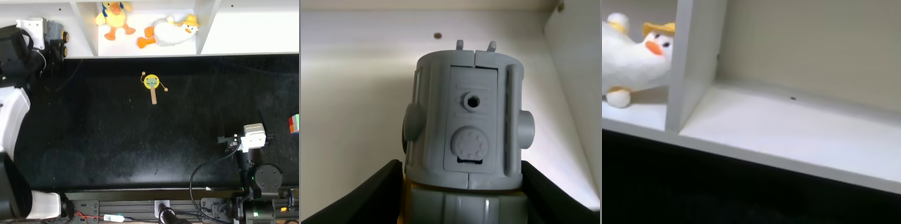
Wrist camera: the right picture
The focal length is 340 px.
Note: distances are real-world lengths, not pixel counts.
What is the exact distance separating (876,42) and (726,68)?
0.203 m

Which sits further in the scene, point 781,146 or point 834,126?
point 834,126

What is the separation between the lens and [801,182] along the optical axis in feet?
1.388

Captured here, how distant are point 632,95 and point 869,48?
30.2 cm

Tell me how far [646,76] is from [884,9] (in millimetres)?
301

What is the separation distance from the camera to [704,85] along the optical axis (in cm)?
39.6

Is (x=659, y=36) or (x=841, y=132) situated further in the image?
(x=841, y=132)

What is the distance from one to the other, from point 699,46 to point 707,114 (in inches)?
2.94

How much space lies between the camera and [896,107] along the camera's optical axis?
0.480 metres

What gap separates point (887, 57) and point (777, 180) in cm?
22.0

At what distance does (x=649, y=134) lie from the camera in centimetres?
31.6

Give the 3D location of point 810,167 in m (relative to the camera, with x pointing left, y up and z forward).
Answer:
(-0.055, -0.052, 0.314)

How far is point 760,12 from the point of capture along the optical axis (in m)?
0.448

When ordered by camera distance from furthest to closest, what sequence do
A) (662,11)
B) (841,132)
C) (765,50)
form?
(765,50) > (662,11) > (841,132)

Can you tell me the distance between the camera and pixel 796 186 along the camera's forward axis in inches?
16.36

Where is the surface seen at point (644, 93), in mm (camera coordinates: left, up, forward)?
(116, 19, 371)

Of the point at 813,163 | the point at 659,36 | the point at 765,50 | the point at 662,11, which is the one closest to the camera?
the point at 813,163

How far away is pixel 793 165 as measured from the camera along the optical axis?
31.5 cm

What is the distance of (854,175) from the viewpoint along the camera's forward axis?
12.27 inches

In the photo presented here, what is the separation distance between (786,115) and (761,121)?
4.6 cm

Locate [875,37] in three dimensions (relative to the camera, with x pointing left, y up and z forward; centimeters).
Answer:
(-16.1, 9.6, 44.6)

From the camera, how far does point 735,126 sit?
351 millimetres

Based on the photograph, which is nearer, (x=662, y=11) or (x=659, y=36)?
(x=659, y=36)
